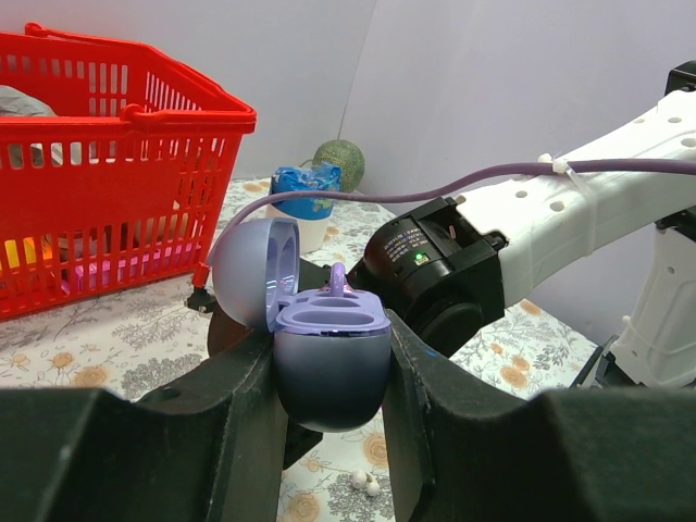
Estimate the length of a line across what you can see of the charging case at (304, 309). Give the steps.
Actual size ~ 5.2 cm
Edges: (249, 221), (371, 418)
Apparent size = sqrt((371 - 249)**2 + (418 - 221)**2) = 232 px
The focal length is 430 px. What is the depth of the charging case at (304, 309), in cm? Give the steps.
Distance = focal length * actual size / apparent size = 430 * 5.2 / 232 = 9.6 cm
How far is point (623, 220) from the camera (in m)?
0.26
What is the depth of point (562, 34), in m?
0.70
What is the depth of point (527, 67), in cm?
75.0
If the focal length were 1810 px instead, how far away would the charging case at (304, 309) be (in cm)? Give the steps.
Distance = focal length * actual size / apparent size = 1810 * 5.2 / 232 = 40.6 cm
